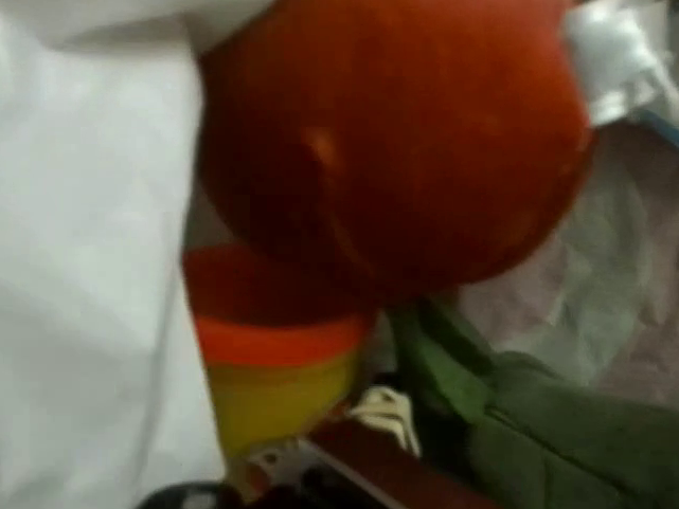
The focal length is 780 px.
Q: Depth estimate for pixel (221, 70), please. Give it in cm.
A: 13.1 centimetres
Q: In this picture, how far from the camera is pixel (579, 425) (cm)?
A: 17.5 centimetres
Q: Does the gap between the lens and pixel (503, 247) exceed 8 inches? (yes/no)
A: no
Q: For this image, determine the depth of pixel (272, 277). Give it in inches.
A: 6.2 inches
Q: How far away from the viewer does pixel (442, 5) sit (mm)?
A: 119 millimetres
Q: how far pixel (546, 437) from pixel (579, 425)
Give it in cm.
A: 0.9 centimetres
